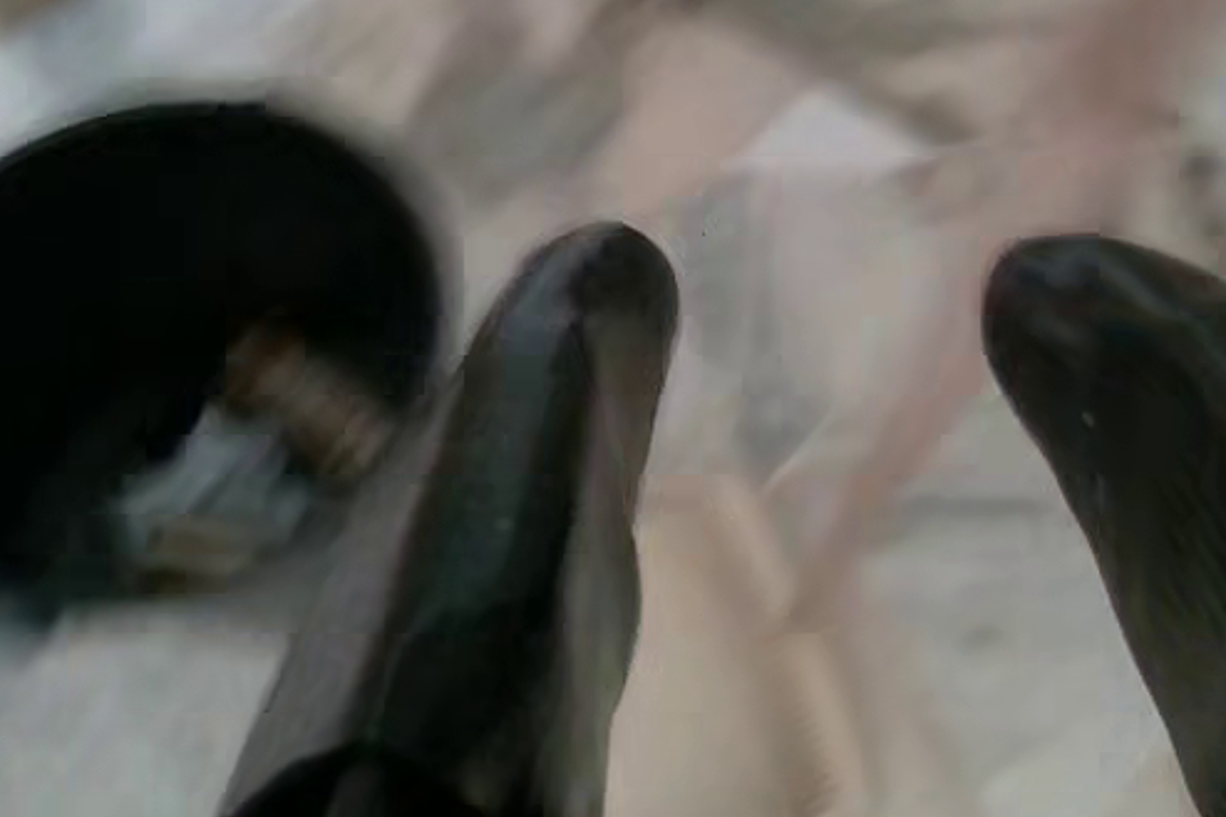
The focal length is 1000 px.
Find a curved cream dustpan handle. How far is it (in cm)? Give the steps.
Pixel: (1113, 88)
Endpoints: (1021, 112), (1136, 171)
Apparent size = sqrt((1136 - 1021)^2 + (171 - 112)^2) = 129 px
Actual size: about 11.8 cm
Depth = focal length * actual size / apparent size = 1000 * 11.8 / 129 = 91.5 cm
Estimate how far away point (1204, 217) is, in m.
0.898
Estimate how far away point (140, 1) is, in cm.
96.9
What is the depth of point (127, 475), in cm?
69.0
